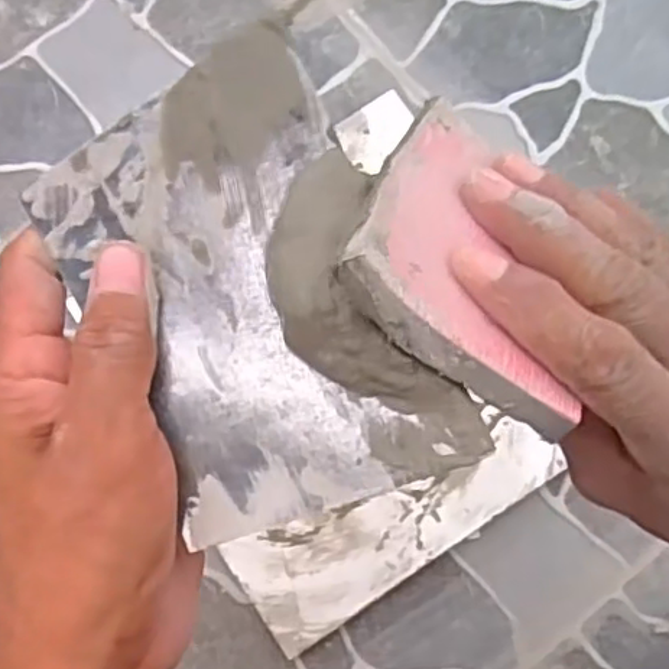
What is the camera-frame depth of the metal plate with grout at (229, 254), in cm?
23.9
